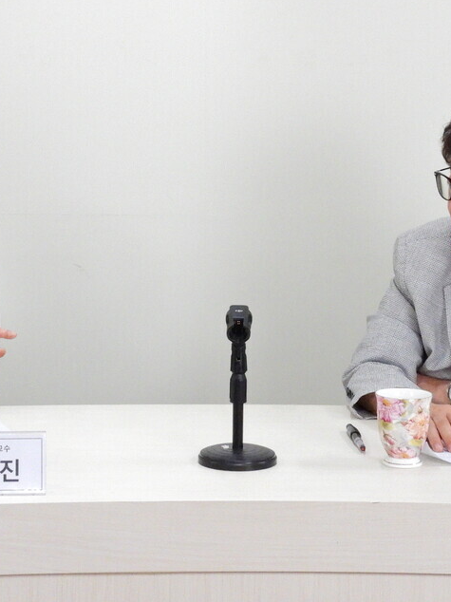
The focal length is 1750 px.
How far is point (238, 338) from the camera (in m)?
2.531
